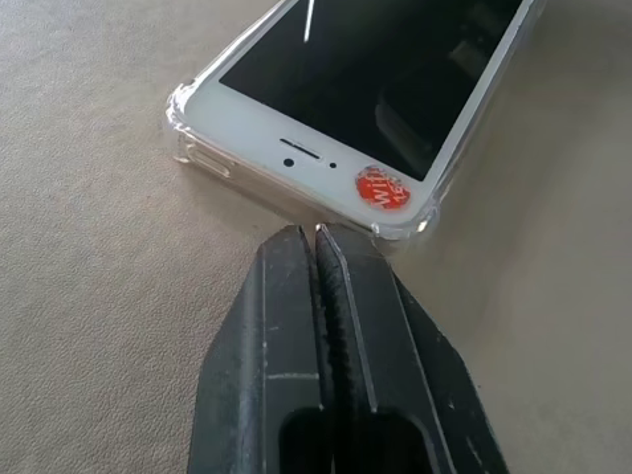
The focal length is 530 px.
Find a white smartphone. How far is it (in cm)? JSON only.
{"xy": [358, 131], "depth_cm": 11.5}
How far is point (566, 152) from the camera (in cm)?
13.0
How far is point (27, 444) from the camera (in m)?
0.079
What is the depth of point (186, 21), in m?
0.144
